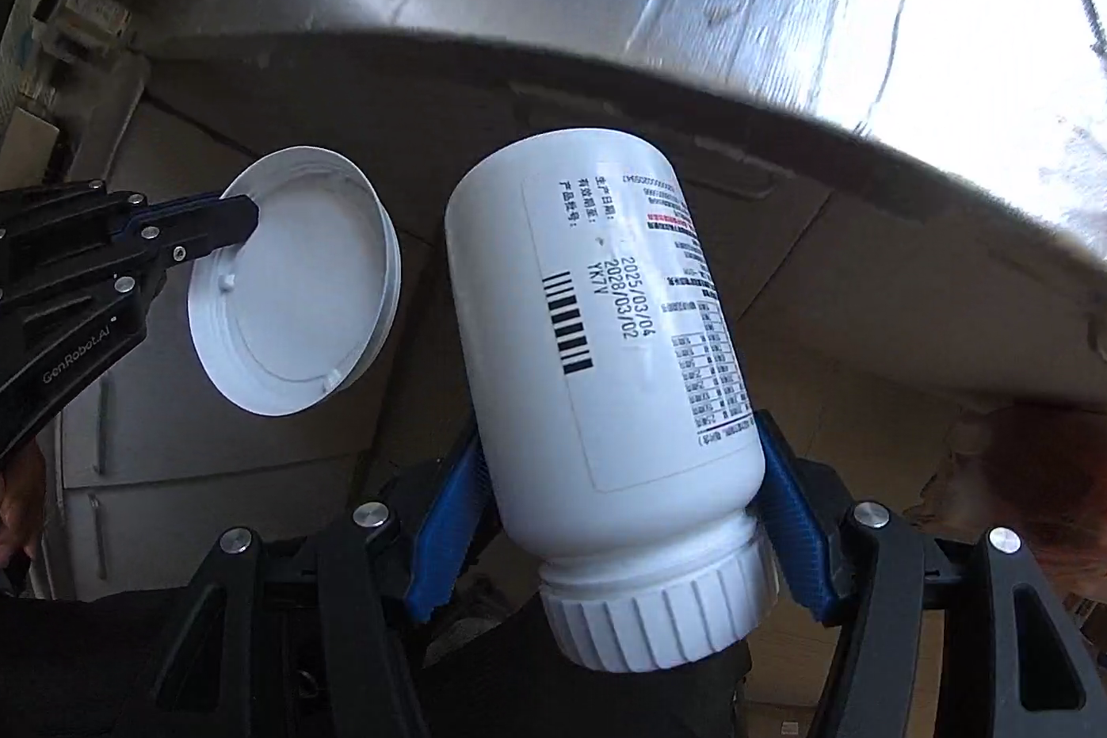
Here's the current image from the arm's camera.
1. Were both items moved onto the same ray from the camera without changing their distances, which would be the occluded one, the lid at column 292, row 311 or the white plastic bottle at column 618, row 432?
the lid
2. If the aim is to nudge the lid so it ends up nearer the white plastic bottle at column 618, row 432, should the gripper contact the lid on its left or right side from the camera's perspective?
left
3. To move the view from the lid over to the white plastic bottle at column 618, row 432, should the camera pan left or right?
right
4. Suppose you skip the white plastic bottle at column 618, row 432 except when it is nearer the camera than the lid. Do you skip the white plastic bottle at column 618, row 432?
no
